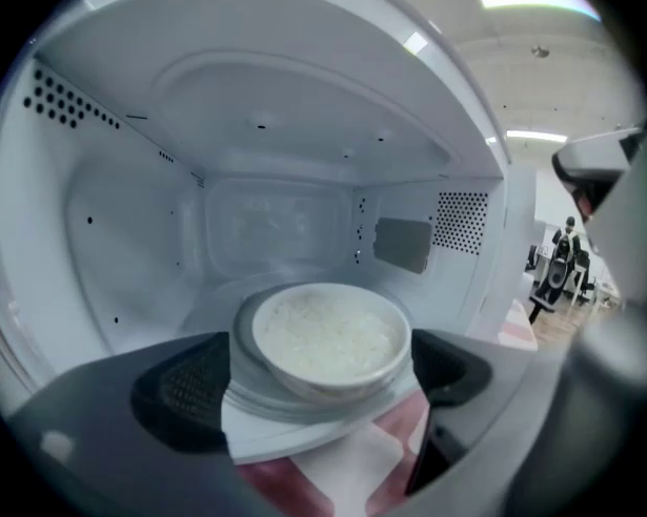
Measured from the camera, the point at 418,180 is 18.0cm away.
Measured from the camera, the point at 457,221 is 14.5cm away.
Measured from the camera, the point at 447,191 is 14.7cm away.
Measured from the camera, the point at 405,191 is 20.7cm away.
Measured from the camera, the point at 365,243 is 29.9cm away.
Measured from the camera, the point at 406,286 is 21.8cm away.
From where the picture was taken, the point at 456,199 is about 14.0cm away.
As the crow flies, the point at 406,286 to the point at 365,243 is 11.6cm.
